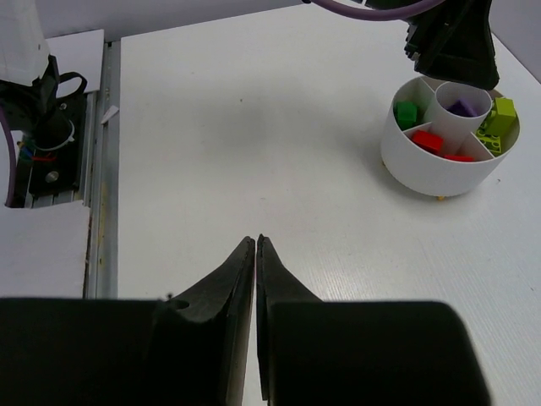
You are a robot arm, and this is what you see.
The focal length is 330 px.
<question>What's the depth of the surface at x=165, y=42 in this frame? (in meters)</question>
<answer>approximately 0.658 meters</answer>
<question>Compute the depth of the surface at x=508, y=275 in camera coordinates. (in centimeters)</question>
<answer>approximately 39.3 centimeters</answer>
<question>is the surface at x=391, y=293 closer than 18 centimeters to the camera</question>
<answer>no</answer>
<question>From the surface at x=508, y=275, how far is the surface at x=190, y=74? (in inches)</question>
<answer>approximately 22.9 inches</answer>
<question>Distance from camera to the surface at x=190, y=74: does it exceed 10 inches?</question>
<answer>yes</answer>
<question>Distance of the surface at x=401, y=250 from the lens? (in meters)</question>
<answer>approximately 0.416 meters</answer>
